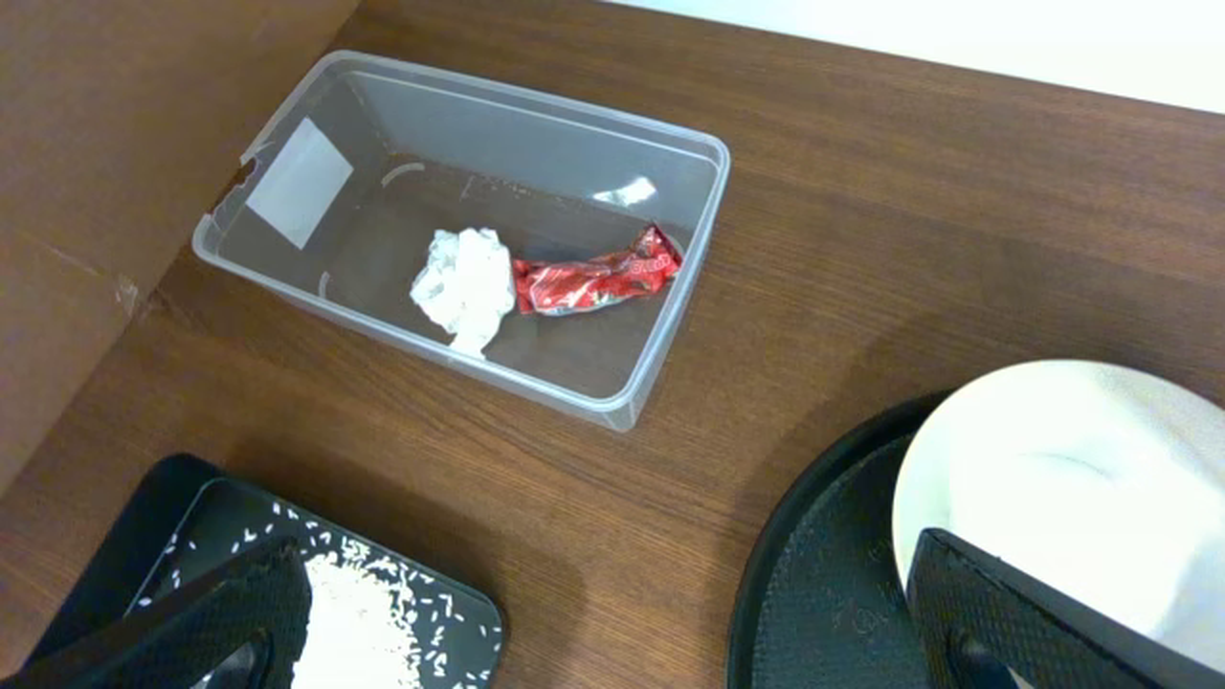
**Question:** I'm about to grab the white tissue. How wide is it? Measure in centimeters.
**Answer:** 7.2 centimetres

**Question:** Now determine: the round tray or the red wrapper, which is farther from the camera?
**Answer:** the red wrapper

